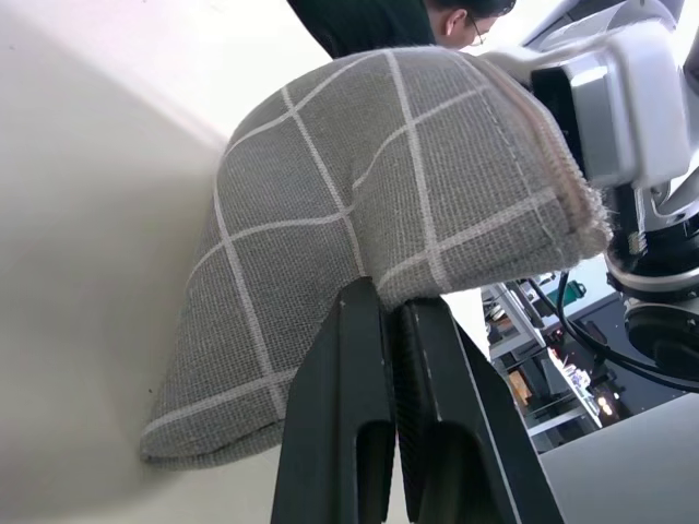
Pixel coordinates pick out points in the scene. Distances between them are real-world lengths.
how far apart the spot at x=635, y=293 and the spot at x=459, y=163 approximately 27.1 centimetres
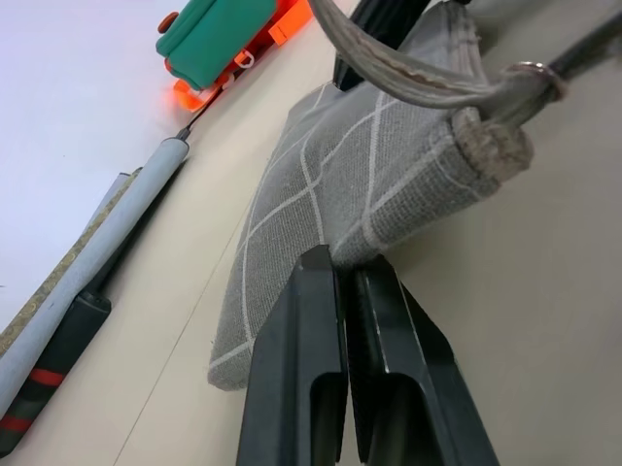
how far apart the spot at x=149, y=216 and the spot at x=268, y=193 approximately 42.0 centimetres
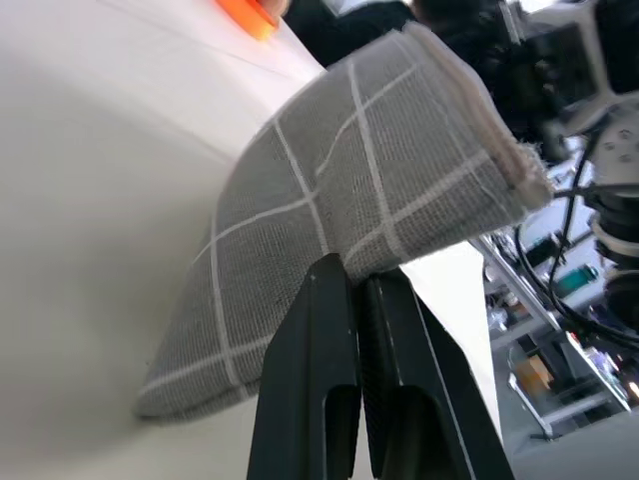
how far apart the spot at x=256, y=293 and the spot at x=357, y=88 approximately 7.1 centimetres
